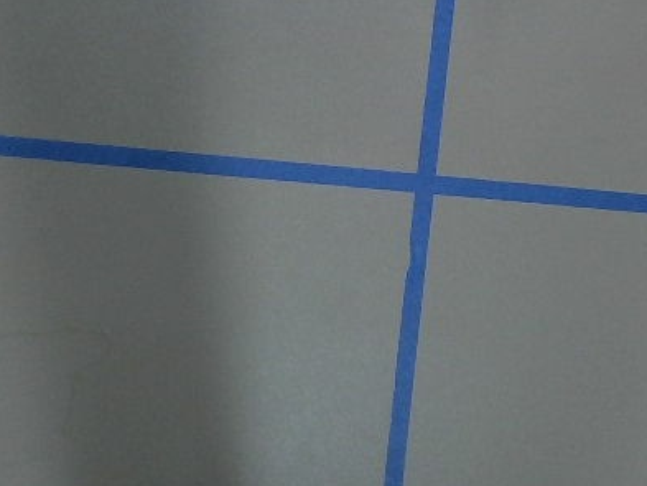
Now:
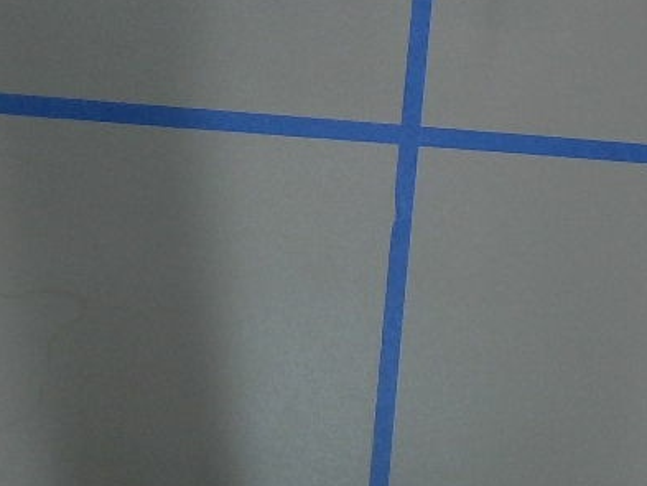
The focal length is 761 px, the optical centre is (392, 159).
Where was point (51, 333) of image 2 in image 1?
[75, 371]
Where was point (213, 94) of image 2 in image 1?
[237, 142]
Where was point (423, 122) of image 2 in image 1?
[439, 172]
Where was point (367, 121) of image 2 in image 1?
[385, 169]
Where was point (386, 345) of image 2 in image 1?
[398, 386]
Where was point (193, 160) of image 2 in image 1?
[216, 205]
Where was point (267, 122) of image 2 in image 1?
[288, 170]
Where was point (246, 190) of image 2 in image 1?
[266, 234]
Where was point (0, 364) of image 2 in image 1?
[25, 401]
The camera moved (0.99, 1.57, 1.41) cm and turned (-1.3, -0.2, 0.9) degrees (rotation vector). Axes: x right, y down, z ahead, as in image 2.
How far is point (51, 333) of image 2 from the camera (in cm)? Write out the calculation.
In image 1: (75, 371)
Lens distortion: small
With the camera's turn undone = (75, 371) rotated by (1.3, 0.2, -0.9) degrees = (83, 357)
Parallax in x = 83 - 51 = 32 px
Pixels from centre = 83 - 392 = -309 px
Depth = (focal length * move right - pixels from centre * move ahead) / parallax = (761 * 0.99 - (-309) * 1.41) / 32 = (753.39 - (-435.69)) / 32 = 1189.08 / 32 = 37.2 cm
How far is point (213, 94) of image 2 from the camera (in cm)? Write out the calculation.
In image 1: (237, 142)
Lens distortion: small
With the camera's turn undone = (237, 142) rotated by (1.3, 0.2, -0.9) degrees = (239, 127)
Parallax in y = 127 - 94 = 33 px
Pixels from centre = 127 - 159 = -32 px
Depth = (focal length * move down - pixels from centre * move ahead) / parallax = (761 * 1.57 - (-32) * 1.41) / 33 = (1194.77 - (-45.12)) / 33 = 1239.89 / 33 = 37.6 cm
